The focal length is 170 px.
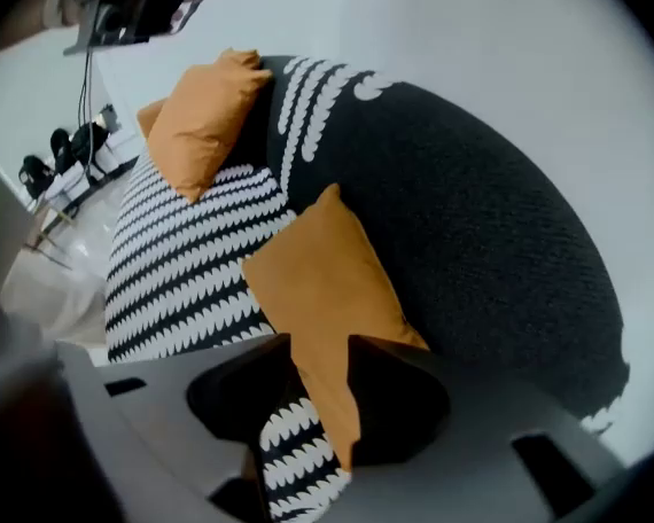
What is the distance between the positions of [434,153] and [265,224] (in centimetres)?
31.8

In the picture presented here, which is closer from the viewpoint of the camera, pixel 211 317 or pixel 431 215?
pixel 431 215

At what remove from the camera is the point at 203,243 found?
0.295 metres

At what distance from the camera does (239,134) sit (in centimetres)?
35.4

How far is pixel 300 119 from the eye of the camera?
245mm

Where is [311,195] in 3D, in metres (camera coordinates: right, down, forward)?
(-0.027, -0.119, 0.298)

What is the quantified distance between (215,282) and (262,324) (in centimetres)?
11.1

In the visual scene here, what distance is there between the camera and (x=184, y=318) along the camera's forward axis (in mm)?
229

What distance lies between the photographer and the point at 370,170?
0.607 feet

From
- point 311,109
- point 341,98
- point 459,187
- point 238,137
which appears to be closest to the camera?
point 459,187

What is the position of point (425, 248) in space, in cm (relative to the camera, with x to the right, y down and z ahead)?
(10.0, -1.3, 16.4)

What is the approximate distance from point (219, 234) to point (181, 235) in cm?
8.9

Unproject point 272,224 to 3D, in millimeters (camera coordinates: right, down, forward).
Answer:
(-115, -79, 350)

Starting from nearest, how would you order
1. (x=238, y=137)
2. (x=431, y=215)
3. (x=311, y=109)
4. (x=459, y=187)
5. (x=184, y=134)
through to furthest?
(x=459, y=187) < (x=431, y=215) < (x=311, y=109) < (x=184, y=134) < (x=238, y=137)

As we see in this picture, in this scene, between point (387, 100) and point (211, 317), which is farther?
point (211, 317)

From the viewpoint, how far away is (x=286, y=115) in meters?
0.271

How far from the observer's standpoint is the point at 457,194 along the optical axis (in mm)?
122

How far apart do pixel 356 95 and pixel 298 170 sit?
173 millimetres

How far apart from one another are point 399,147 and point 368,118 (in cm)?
5.5

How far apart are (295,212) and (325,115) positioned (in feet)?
0.680

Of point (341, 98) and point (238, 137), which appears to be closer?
point (341, 98)

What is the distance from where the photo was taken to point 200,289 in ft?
0.835

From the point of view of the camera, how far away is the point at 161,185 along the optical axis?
1.166 ft
